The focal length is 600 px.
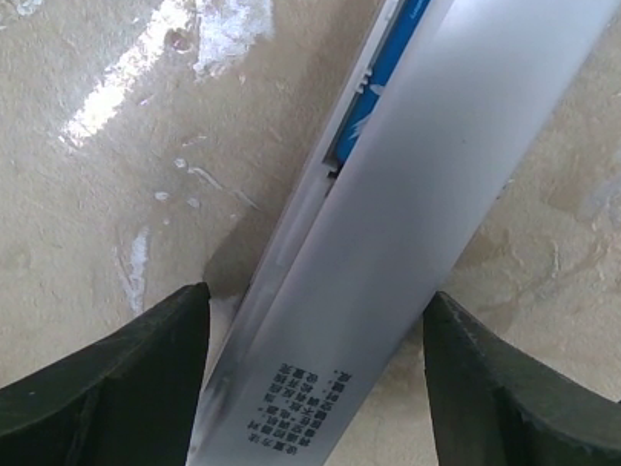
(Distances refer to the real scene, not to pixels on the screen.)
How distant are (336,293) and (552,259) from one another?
58 millimetres

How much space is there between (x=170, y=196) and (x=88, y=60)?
0.04 metres

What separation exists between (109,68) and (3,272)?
64 millimetres

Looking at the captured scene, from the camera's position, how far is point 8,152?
14.5cm

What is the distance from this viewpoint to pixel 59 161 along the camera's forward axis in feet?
0.47

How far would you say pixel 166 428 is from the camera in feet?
0.38

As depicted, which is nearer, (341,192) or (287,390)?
(341,192)

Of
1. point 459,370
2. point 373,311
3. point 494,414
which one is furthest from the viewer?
point 373,311

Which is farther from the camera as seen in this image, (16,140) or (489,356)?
(16,140)

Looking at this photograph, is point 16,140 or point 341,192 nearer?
point 341,192

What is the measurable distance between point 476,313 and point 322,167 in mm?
64

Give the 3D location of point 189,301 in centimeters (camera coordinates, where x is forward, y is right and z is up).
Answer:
(13.3, -2.6, -1.5)

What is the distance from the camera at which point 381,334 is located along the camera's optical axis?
12.5 centimetres

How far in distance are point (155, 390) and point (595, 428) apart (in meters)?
0.07

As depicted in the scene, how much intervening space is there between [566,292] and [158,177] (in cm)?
10.3

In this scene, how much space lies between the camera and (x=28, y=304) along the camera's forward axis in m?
0.16

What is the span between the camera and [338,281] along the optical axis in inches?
4.68

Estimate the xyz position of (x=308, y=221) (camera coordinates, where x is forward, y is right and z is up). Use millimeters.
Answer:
(118, 0, 2)

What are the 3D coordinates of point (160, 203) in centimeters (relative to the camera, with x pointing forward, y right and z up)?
(14.6, -3.6, 0.7)

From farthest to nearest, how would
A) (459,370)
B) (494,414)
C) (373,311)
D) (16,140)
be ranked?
(16,140)
(373,311)
(459,370)
(494,414)

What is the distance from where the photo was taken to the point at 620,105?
12.4 cm

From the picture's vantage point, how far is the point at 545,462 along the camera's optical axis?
6.0cm

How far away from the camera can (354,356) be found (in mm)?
128
